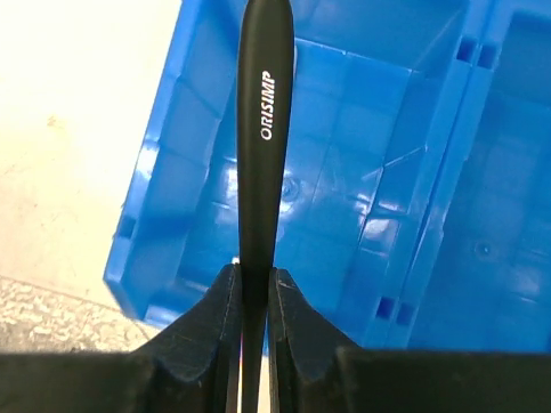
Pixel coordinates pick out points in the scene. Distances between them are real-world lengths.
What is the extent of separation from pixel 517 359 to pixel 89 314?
1.196ft

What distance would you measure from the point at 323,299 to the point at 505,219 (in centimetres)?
14.6

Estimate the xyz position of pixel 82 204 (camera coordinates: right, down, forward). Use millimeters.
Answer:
(-153, -1, 352)

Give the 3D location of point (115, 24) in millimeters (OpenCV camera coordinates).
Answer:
(-125, -143, 352)

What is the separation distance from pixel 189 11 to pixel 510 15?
161 mm

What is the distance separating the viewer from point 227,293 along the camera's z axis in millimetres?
113

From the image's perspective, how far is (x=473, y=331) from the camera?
332mm

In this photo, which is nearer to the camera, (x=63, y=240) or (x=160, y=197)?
(x=160, y=197)

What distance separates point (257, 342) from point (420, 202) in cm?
12.0

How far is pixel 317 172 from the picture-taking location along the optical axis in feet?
1.113

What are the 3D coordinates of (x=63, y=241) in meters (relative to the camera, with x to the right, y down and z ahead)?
(-0.170, 0.028, 0.353)

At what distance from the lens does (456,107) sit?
0.227 m

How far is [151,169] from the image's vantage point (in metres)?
0.236

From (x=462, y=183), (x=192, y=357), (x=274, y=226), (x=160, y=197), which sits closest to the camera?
(x=192, y=357)

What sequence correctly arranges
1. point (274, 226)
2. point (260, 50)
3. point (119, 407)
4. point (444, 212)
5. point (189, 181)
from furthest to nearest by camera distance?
point (189, 181) > point (444, 212) > point (274, 226) > point (260, 50) > point (119, 407)

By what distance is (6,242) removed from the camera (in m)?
0.355

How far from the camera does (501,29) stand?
226 mm

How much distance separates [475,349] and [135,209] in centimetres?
26.4

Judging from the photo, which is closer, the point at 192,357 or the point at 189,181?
the point at 192,357

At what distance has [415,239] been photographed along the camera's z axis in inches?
8.93

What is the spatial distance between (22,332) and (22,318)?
1.1 cm

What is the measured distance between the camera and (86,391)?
31mm

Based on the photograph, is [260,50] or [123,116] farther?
[123,116]
